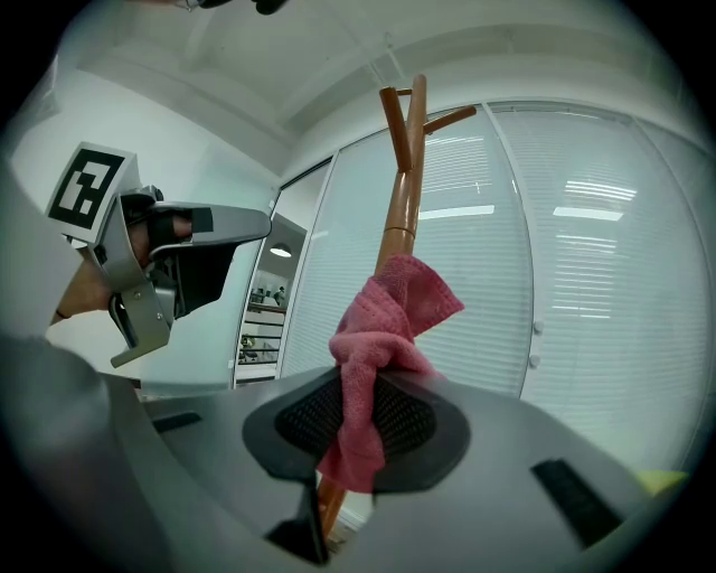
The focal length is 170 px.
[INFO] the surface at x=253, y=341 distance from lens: 78.4 in
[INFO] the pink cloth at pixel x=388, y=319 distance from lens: 4.1 in
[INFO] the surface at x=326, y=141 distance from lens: 45.8 in
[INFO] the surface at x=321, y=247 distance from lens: 35.2 in
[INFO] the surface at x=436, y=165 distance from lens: 23.6 in
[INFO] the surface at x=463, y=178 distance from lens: 20.7 in
